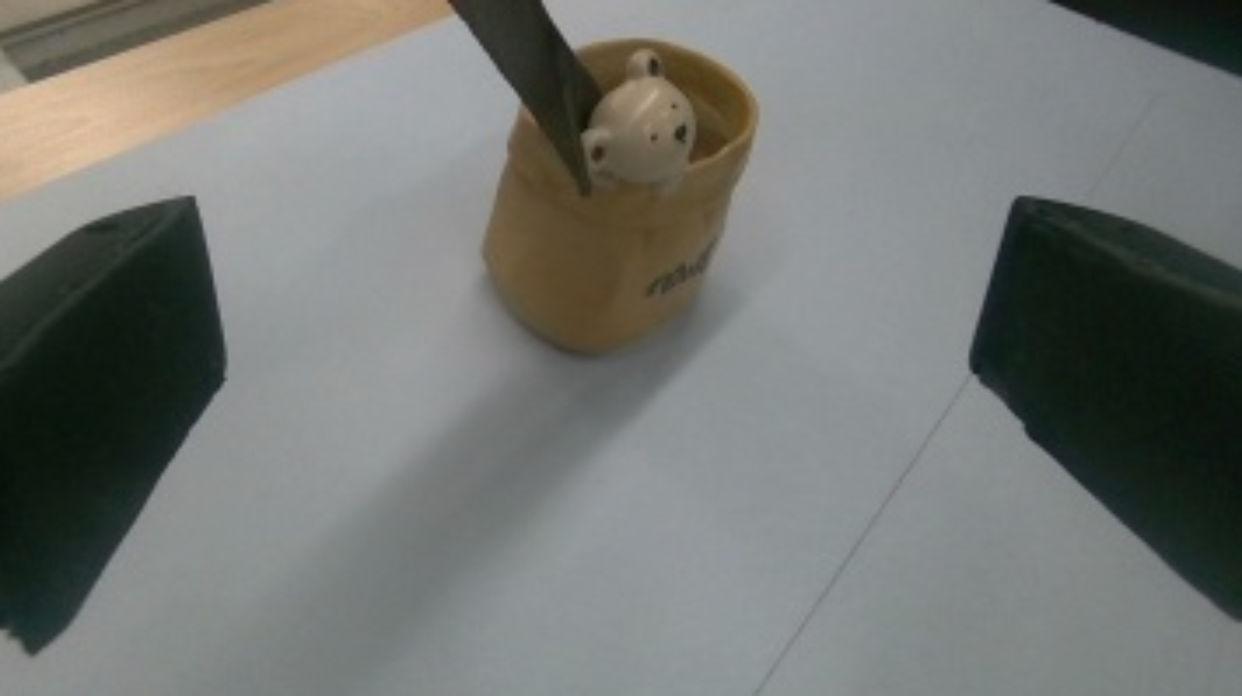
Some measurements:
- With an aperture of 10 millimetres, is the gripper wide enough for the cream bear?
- No
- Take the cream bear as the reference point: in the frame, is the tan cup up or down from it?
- Down
